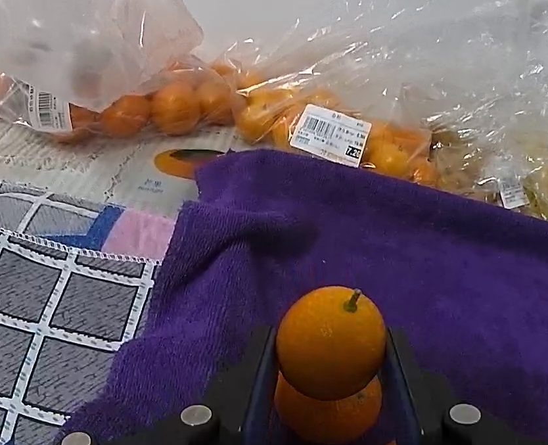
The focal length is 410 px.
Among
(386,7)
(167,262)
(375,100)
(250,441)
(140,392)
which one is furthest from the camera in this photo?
(375,100)

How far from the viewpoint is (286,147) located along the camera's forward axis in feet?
1.005

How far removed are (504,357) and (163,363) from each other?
0.179 meters

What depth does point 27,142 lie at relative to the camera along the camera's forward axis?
268 millimetres

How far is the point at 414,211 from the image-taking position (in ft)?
0.821

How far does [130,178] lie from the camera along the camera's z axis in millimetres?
253

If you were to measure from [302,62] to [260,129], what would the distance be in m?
0.063

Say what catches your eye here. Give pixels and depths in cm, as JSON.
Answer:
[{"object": "stem", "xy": [353, 302], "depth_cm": 10.5}, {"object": "purple towel", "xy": [434, 266], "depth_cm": 24.1}]

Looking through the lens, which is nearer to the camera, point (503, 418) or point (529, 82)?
point (503, 418)

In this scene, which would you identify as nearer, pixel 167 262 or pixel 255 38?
pixel 167 262

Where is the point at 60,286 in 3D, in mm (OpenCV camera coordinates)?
(-107, 30, 180)

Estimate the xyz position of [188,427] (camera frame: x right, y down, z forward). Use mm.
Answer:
(-18, 41, 73)

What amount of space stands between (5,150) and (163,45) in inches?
5.78

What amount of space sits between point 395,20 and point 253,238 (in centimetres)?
21.8

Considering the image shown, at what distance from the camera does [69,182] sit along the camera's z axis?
0.775 feet

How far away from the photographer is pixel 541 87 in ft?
0.955

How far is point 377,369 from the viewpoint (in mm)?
104

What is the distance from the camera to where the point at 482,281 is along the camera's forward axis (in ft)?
0.785
